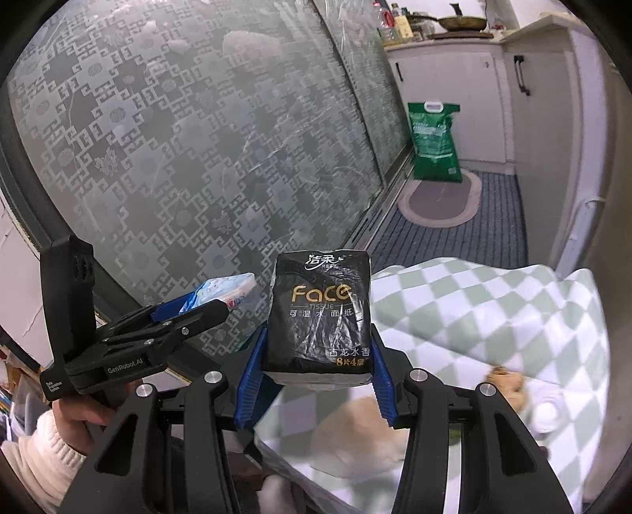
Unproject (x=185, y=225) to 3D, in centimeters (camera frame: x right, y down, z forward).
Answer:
(-23.8, -7.5, 39.5)

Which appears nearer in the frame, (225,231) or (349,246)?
(225,231)

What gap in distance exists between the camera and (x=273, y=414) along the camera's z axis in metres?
0.179

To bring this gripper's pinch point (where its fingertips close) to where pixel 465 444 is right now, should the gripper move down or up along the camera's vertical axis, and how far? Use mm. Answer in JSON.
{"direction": "down", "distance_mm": 23}

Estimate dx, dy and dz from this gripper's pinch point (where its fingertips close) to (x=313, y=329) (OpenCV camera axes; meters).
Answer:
(-0.002, -0.009, -0.024)

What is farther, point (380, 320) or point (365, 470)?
point (380, 320)

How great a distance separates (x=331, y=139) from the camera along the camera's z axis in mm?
667

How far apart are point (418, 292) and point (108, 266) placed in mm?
445

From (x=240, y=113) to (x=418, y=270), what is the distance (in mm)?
462

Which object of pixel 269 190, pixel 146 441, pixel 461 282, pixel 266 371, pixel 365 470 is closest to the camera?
pixel 146 441

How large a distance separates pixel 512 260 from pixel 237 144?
0.902 m

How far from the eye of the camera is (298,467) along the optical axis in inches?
5.39

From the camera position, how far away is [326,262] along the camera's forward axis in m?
0.122

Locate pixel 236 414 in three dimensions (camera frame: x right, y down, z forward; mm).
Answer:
(-24, 45, 61)

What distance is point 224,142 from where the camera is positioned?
416 millimetres

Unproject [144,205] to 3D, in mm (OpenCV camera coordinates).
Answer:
(-290, -104, 328)

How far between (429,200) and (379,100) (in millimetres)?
534

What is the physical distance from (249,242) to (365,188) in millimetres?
542

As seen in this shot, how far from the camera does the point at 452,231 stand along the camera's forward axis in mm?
836

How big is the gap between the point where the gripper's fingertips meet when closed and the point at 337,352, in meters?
0.031

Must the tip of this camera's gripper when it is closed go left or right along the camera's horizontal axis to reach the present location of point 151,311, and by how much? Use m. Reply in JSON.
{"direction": "left", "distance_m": 0.168}

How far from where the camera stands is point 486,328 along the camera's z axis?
0.158 m

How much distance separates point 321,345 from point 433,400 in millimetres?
53

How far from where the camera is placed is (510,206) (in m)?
0.785

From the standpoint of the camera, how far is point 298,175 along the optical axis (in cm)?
59.4

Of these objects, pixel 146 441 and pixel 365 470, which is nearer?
pixel 146 441

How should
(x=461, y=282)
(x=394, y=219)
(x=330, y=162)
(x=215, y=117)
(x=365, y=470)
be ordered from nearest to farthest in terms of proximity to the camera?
(x=365, y=470) < (x=461, y=282) < (x=215, y=117) < (x=330, y=162) < (x=394, y=219)
